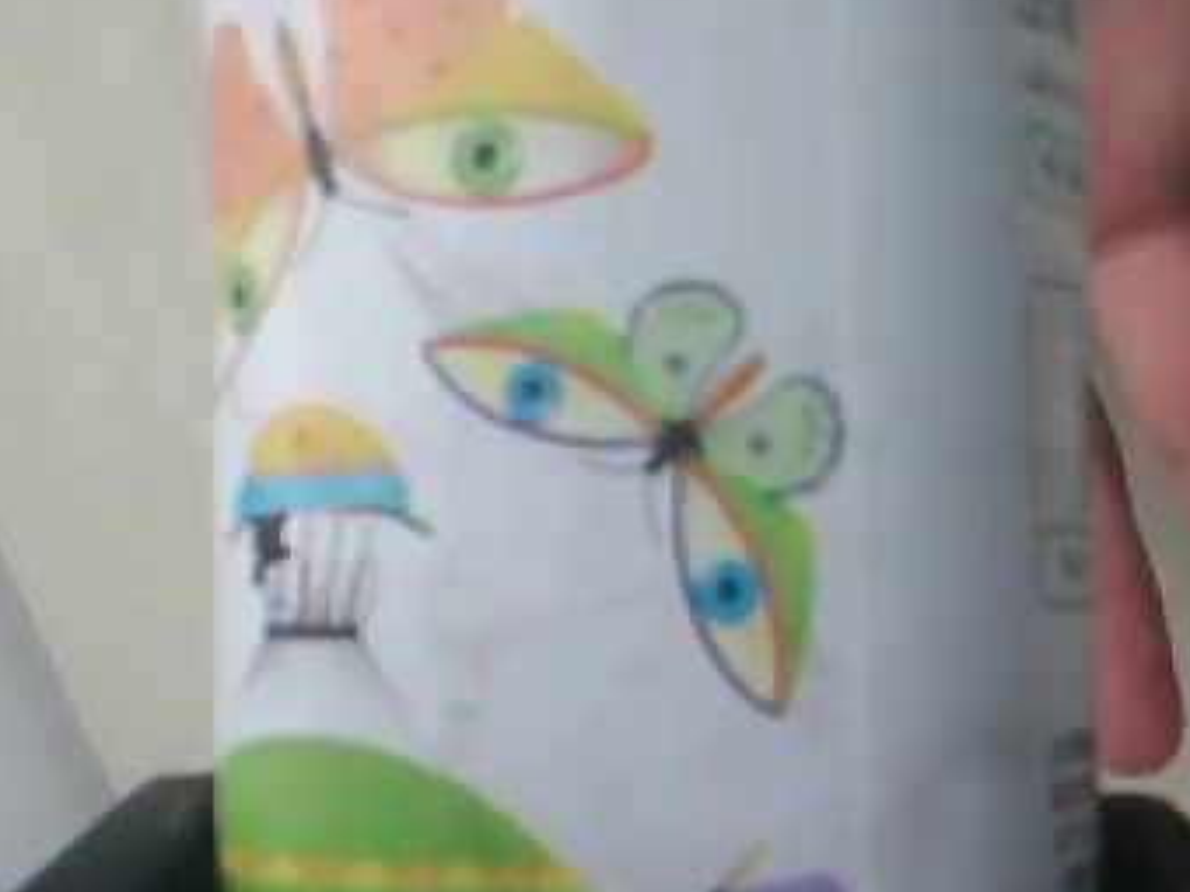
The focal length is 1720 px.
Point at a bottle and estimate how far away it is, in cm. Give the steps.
Position in the image: (642, 26)
Opposite edges: (221, 534), (1085, 529)
Apparent span = √((1085 - 221)² + (534 - 529)²) = 864 px
Actual span ≈ 5.3 cm
Distance = focal length × actual span / apparent span = 1720 × 5.3 / 864 = 10.6 cm
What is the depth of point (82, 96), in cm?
40.3
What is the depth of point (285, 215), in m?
0.105
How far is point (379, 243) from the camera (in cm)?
10.1
